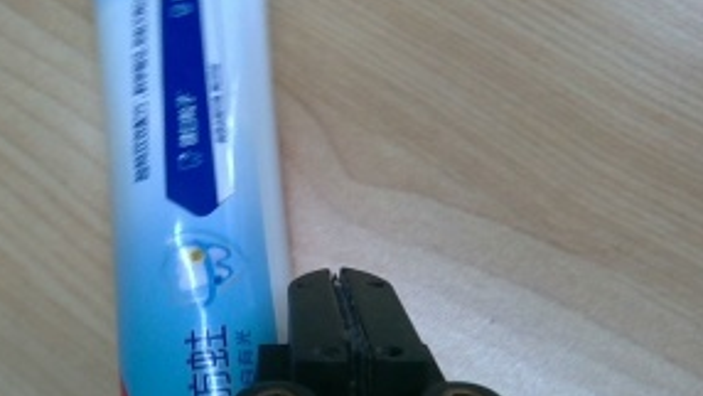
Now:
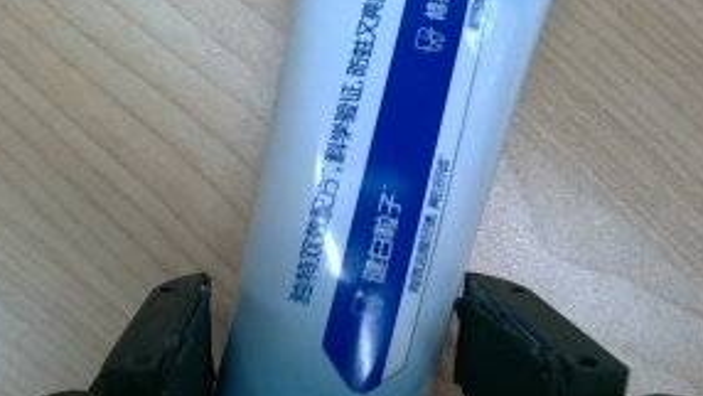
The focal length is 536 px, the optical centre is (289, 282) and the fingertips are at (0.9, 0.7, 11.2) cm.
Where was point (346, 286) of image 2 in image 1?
[171, 155]
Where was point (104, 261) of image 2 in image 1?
[2, 222]
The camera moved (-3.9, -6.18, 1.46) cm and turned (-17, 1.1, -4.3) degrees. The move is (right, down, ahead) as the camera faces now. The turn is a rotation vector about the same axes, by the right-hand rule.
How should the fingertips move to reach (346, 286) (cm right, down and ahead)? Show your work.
In image 1: (171, 155)
Lens distortion: small
Without the rotation = (171, 155) rotated by (17, -1.1, 4.3) degrees = (162, -43)
Shift in y = -43 - 286 = -329 px
Pixels from centre = -43 - 282 = -325 px
Depth = (focal length · move down - pixels from centre · move ahead) / shift = (536 · (-6.18) - (-325) · 1.46) / (-329) = (-3312.48 - (-474.5)) / (-329) = -2837.98 / (-329) = 8.6 cm
Right of the camera = (x - centre x) · depth / focal length = (346 - 289) · 8.6 / 536 = 0.9 cm
Down from the camera = (y - centre y) · depth / focal length = (286 - 282) · 8.6 / 536 = 0.1 cm
From the fingertips = (right, down, depth) - fingertips = (0.9, 0.1, 8.6) - (0.9, 0.7, 11.2) = (0.0, -0.6, -2.6) cm
Between the fingers? maybe
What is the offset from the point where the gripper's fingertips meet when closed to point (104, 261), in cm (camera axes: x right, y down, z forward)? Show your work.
In image 1: (2, 222)
Lens distortion: small
Without the rotation = (2, 222) rotated by (17, -1.1, 4.3) degrees = (-26, 24)
Shift in y = 24 - 261 = -237 px
Pixels from centre = 24 - 282 = -258 px
Depth = (focal length · move down - pixels from centre · move ahead) / shift = (536 · (-6.18) - (-258) · 1.46) / (-237) = (-3312.48 - (-376.68)) / (-237) = -2935.8 / (-237) = 12.4 cm
Right of the camera = (x - centre x) · depth / focal length = (104 - 289) · 12.4 / 536 = -4.3 cm
Down from the camera = (y - centre y) · depth / focal length = (261 - 282) · 12.4 / 536 = -0.5 cm
From the fingertips = (right, down, depth) - fingertips = (-4.3, -0.5, 12.4) - (0.9, 0.7, 11.2) = (-5.2, -1.2, 1.2) cm
Between the fingers? no
